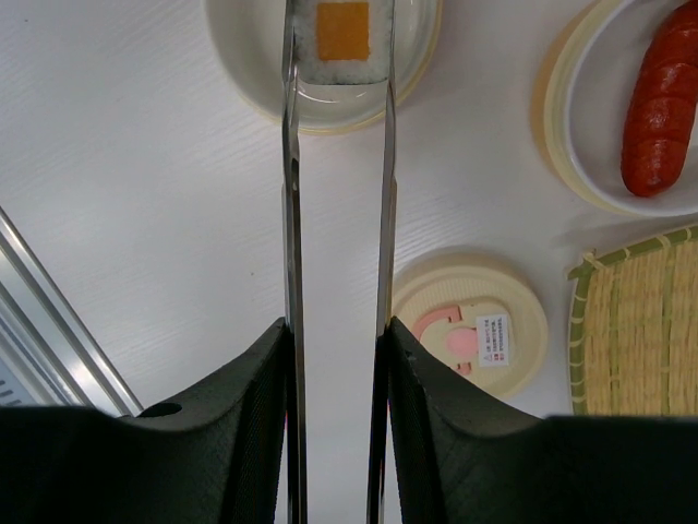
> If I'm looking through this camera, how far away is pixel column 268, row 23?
Roughly 23.4 cm.
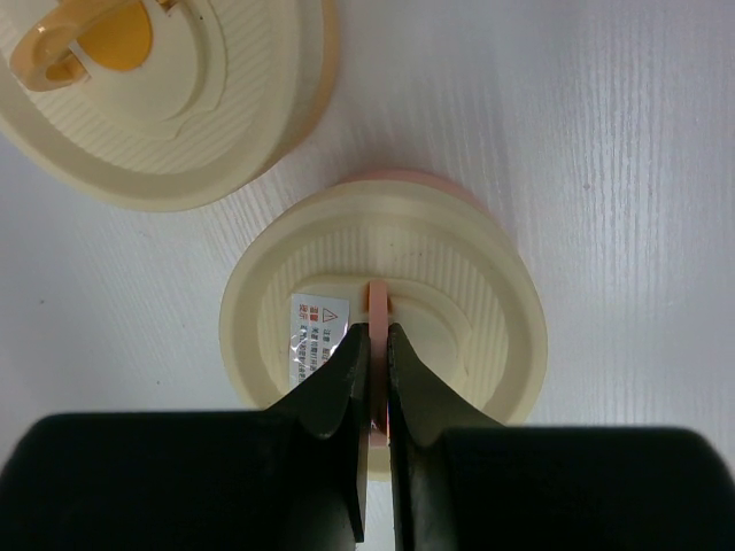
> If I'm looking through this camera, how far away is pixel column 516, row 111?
Roughly 18.6 cm.
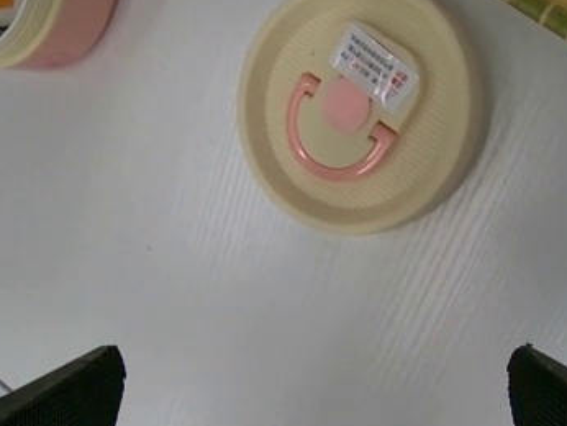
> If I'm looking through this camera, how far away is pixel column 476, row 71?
Roughly 26.9 cm.
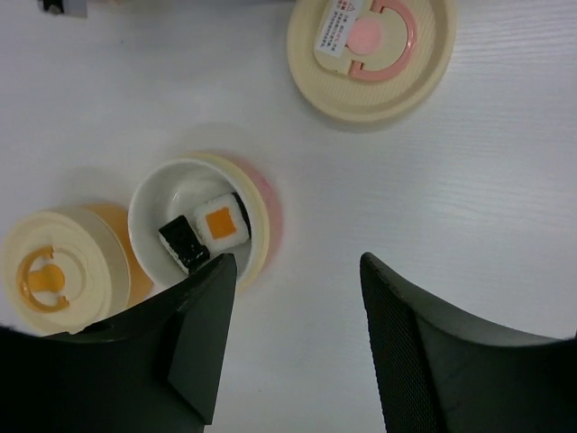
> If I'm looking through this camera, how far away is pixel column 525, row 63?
Roughly 23.2 cm.
